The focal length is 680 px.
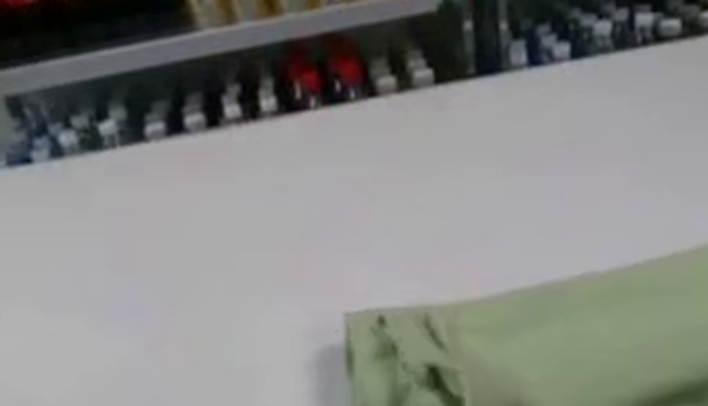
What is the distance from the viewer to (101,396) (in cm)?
29.1

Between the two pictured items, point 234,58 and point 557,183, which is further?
point 234,58

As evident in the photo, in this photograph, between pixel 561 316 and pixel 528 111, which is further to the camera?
pixel 528 111

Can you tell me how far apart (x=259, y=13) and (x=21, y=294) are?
92.5 cm

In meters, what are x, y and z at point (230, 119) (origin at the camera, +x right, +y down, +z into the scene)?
(-0.226, -0.150, 1.271)

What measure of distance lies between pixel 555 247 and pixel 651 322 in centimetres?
8.0

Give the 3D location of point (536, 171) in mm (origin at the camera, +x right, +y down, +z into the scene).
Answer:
(108, -18, 402)

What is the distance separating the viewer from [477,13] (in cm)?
115.8

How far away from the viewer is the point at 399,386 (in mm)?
250

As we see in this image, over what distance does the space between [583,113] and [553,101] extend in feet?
0.099

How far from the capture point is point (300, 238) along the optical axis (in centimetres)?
37.8

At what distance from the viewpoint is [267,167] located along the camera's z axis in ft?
1.524

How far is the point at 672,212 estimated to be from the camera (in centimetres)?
34.2

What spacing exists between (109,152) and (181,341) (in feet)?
0.842

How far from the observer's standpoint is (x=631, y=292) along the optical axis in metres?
0.280

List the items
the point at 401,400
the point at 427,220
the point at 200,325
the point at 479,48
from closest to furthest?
1. the point at 401,400
2. the point at 200,325
3. the point at 427,220
4. the point at 479,48

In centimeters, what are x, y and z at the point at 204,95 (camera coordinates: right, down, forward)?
(-30.2, -21.4, 140.2)

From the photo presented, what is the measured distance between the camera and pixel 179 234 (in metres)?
0.404

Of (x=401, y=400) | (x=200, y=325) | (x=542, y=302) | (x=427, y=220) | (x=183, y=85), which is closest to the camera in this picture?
(x=401, y=400)

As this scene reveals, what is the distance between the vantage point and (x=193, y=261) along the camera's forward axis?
37.7 centimetres

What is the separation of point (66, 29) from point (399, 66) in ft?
2.023

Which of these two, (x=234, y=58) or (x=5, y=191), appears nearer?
(x=5, y=191)

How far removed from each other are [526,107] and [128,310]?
29.9 cm
